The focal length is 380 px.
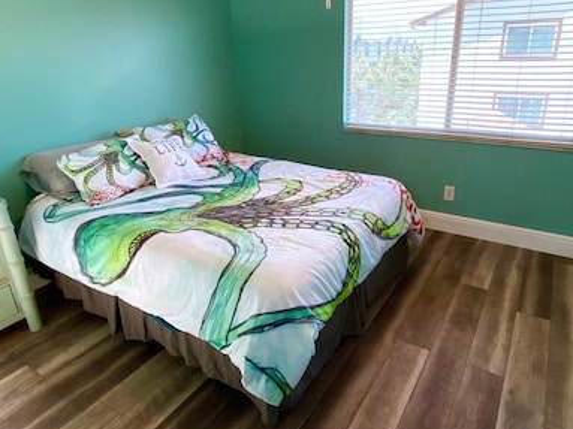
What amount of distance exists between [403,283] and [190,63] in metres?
2.45

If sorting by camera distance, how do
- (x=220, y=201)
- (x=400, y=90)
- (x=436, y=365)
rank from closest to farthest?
1. (x=436, y=365)
2. (x=220, y=201)
3. (x=400, y=90)

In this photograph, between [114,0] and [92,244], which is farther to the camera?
[114,0]

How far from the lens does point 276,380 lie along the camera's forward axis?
141 centimetres

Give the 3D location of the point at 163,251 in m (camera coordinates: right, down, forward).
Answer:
(-0.51, 0.15, 1.67)

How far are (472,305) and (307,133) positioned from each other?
2.02 meters

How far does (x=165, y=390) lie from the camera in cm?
178

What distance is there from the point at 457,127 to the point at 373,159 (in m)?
0.72

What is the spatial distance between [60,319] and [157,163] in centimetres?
103

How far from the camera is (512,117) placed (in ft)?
8.29

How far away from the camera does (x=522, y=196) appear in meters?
2.65

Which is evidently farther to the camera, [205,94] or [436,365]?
[205,94]

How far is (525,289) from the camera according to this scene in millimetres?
2292

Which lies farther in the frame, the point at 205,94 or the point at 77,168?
the point at 205,94

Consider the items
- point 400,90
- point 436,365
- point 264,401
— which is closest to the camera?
point 264,401

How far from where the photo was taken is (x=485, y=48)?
2.46 m

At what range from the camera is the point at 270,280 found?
143 cm

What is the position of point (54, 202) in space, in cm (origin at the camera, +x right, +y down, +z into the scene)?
(-127, -8, 220)

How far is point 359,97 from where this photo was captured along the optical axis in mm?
3121

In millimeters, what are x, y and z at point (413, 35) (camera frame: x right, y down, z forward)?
(967, -1359, 2704)

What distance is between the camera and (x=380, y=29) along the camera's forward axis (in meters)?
2.82

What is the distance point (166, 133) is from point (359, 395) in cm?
205

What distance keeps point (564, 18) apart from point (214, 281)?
2575 millimetres
